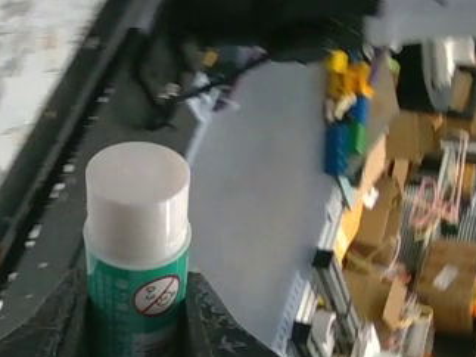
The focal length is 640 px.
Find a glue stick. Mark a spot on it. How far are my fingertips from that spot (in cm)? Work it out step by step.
Where the fingertips would meet: pixel (135, 286), depth ≈ 14.9 cm
Glue stick: pixel (139, 170), depth ≈ 10.9 cm
Ahead = object depth − fingertip depth = 10.9 − 14.9 = -4.0 cm
Right of the fingertips ≈ 0.1 cm
Down from the fingertips ≈ -2.5 cm
Straight-line distance = √(ahead² + right² + down²) = √((-4.0)² + 0.1² + (-2.5)²) = 4.7 cm
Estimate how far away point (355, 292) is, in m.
3.25
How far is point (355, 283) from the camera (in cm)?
329.9
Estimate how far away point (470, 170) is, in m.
4.07
